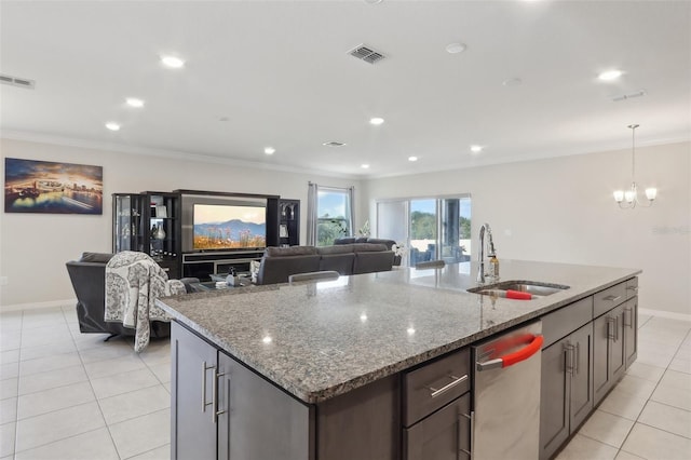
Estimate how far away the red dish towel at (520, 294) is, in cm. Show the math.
Endpoints: (505, 293), (532, 297)
Real size ≈ 15.1 cm
Size in pixels = sqrt((532 - 505)^2 + (297 - 293)^2) = 27 px
Focal length ≈ 360 px
Depth = focal length * real size / size in pixels = 360 * 15.1 / 27 = 201.3 cm
